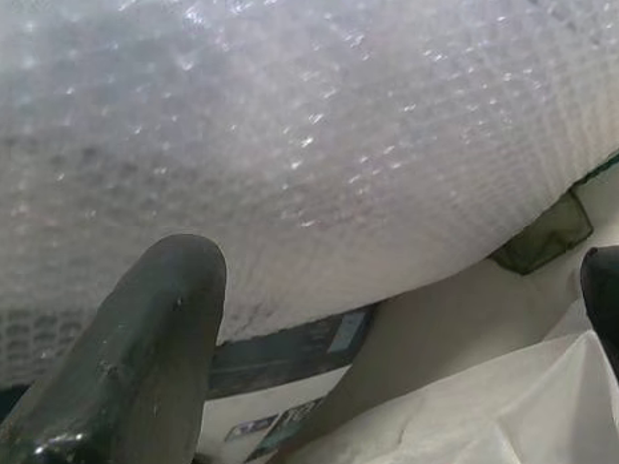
> Pixel 555,279 and pixel 421,81: which is further from the camera?
Pixel 555,279.
> Which sits in front relative to the camera, pixel 221,456 or pixel 12,205?
Pixel 12,205.
> Which is nearest the camera out of pixel 306,371 and pixel 320,454?
Pixel 306,371.
> What's the depth of pixel 485,310 in this frame?
~49.3 cm.
